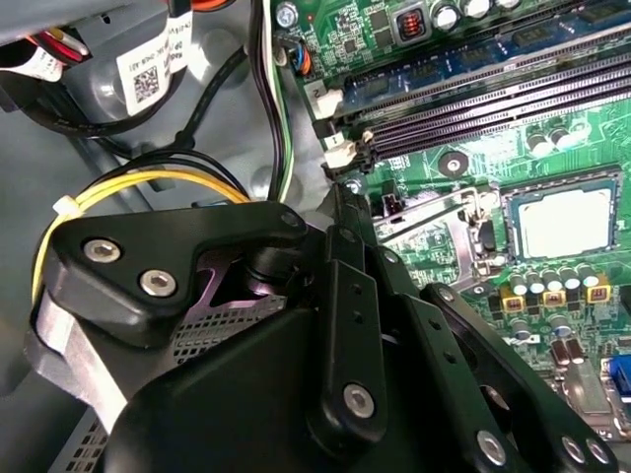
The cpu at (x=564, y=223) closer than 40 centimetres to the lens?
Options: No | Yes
Yes
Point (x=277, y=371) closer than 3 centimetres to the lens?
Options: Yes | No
No
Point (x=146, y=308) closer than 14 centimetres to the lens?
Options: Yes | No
Yes
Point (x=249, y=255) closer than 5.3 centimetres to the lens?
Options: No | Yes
No
